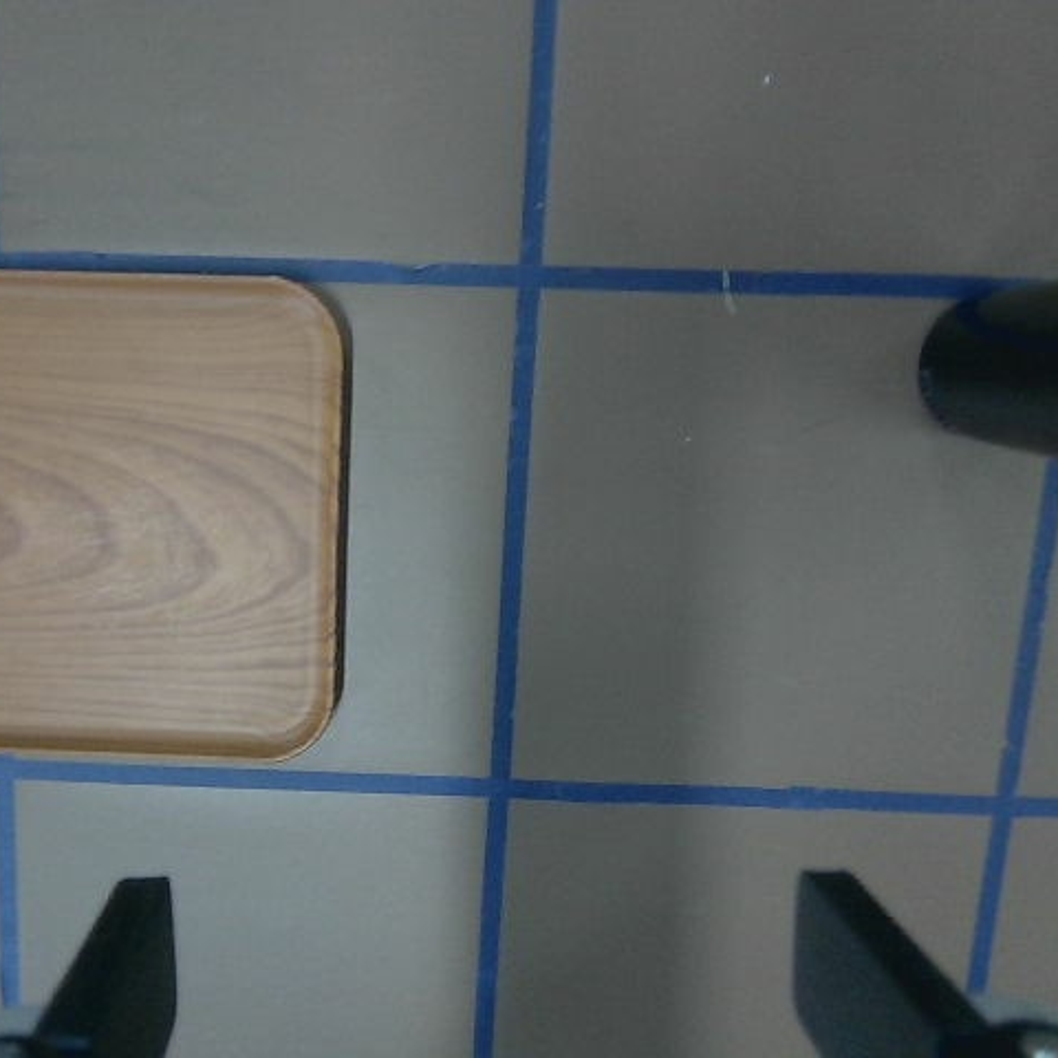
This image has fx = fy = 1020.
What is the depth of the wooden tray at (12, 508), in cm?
48.4
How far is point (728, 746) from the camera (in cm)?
48.7
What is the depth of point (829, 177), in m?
0.44
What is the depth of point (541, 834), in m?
0.50
